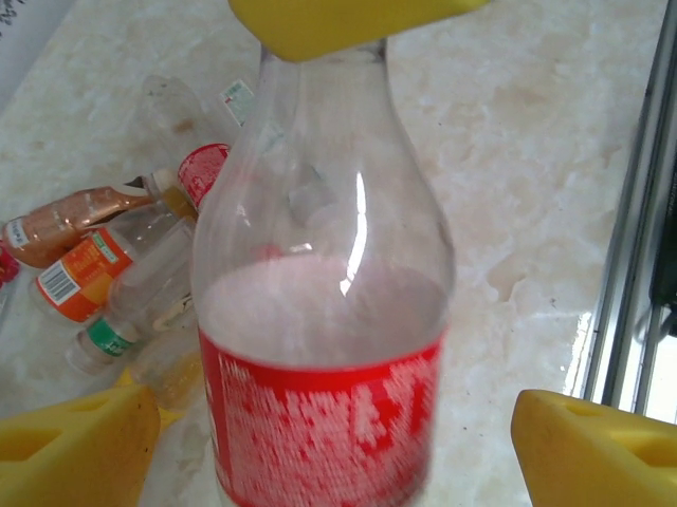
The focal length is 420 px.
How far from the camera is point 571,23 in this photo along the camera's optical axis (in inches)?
16.76

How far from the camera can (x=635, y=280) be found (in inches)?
13.49

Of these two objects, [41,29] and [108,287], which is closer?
[108,287]

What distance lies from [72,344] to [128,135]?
0.248 meters

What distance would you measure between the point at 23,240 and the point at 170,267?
5.70 inches

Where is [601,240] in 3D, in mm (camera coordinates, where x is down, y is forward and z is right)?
(-14, 356, 233)

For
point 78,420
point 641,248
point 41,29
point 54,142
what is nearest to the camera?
point 78,420

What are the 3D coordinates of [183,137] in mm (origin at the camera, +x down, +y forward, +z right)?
(-133, 464, -165)

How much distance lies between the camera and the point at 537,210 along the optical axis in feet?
1.225

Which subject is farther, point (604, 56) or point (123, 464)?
point (604, 56)

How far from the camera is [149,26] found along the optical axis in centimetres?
52.7

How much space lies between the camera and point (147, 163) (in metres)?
0.461

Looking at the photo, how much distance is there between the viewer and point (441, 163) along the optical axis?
403mm

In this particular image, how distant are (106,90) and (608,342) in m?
0.596

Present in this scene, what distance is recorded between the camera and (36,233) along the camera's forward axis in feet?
1.261

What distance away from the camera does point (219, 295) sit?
80mm

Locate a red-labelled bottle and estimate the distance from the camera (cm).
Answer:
(317, 349), 7.5 cm

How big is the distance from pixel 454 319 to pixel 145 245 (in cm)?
28.7
